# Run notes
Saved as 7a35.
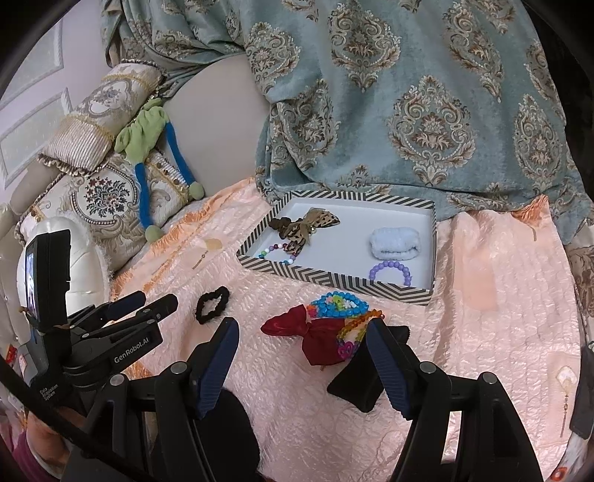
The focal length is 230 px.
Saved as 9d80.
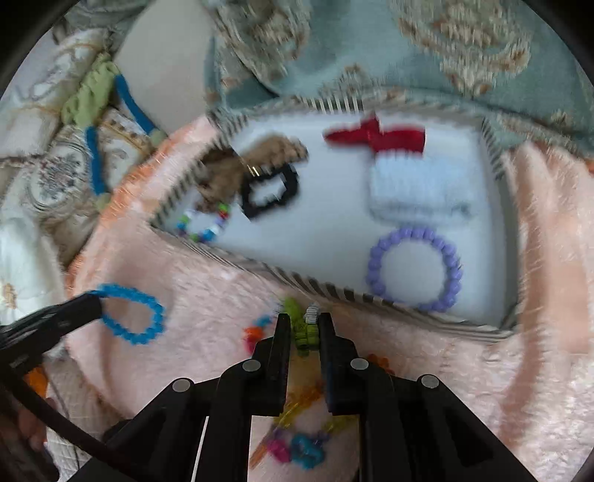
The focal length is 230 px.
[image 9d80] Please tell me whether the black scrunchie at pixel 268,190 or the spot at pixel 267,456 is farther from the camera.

The black scrunchie at pixel 268,190.

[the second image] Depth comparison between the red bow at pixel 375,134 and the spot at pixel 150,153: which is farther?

The spot at pixel 150,153.

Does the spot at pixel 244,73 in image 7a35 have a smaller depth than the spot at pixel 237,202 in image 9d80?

No.

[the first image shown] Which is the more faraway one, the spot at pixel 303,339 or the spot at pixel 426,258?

The spot at pixel 426,258.

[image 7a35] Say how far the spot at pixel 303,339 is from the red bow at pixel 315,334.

Around 1.7cm.

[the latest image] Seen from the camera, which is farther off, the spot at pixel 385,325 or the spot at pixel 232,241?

The spot at pixel 232,241.

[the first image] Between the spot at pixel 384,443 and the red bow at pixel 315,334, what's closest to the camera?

The spot at pixel 384,443.

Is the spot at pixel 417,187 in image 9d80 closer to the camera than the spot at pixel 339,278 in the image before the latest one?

Yes.

